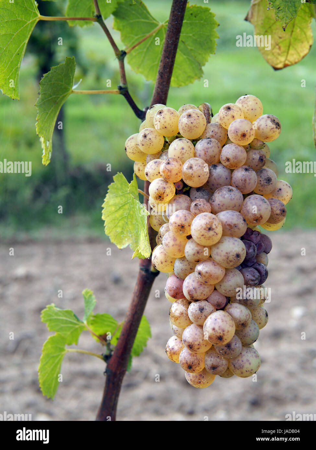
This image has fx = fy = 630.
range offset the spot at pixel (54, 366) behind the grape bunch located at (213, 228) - 16.2 centimetres
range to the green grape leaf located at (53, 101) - 41.5 centimetres
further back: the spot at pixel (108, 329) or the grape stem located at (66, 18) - the spot at pixel (108, 329)
